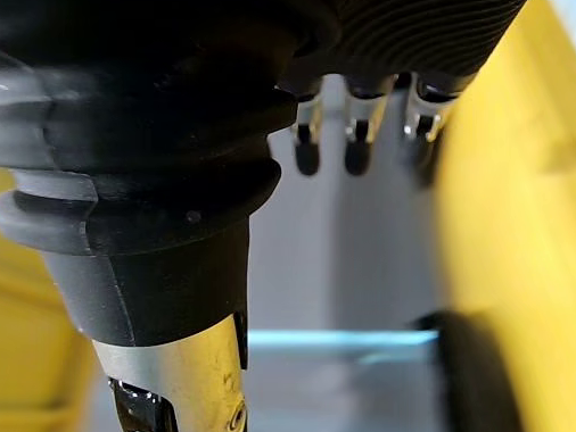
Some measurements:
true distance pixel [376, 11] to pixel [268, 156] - 4.1 cm
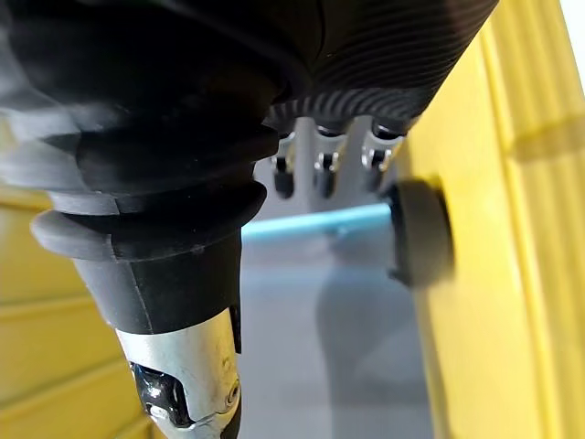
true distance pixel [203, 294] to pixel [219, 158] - 3.7 cm
